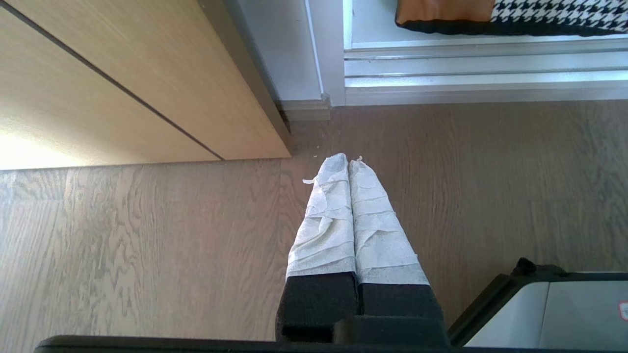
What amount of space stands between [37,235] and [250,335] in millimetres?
552

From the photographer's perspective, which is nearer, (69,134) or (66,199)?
(69,134)

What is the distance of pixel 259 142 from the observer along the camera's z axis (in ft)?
2.007

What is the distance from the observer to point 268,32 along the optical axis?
47.3 cm

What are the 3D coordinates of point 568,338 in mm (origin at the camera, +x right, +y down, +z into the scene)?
(307, 190, 379)

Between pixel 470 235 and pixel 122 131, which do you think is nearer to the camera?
pixel 122 131

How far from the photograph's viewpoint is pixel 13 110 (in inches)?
18.05

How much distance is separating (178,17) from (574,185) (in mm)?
776

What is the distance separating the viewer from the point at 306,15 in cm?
44.6

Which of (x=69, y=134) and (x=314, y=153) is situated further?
(x=314, y=153)

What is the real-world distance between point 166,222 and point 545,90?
0.867 m

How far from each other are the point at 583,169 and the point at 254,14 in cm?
71.4

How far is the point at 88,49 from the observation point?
0.324m

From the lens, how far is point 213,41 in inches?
12.43

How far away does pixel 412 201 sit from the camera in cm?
67.6

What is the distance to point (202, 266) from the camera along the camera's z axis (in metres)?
0.681

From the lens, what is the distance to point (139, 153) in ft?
2.153

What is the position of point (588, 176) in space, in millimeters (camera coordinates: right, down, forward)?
(573, -10, 655)

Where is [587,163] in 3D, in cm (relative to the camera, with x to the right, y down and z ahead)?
(57.5, -3.7, 66.1)

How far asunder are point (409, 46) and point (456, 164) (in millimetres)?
272

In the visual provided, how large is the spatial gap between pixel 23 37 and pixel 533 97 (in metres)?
0.849
